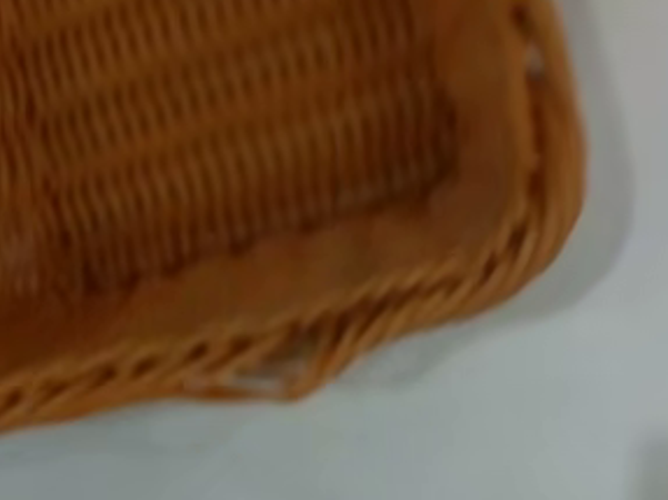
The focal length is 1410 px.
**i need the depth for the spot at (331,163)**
41.7 centimeters

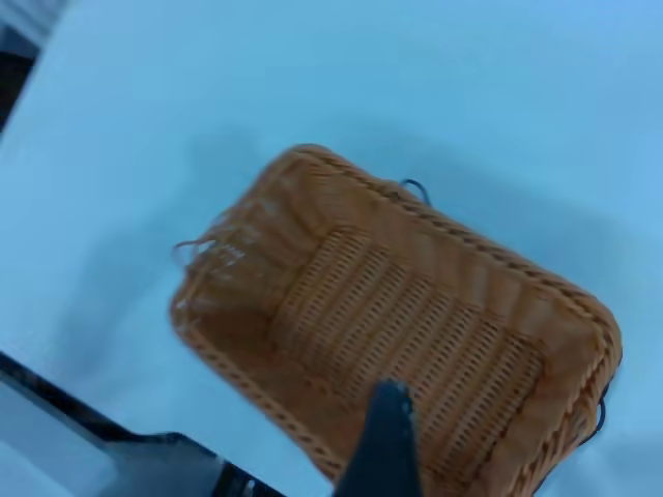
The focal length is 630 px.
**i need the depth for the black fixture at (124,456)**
119.3 centimeters

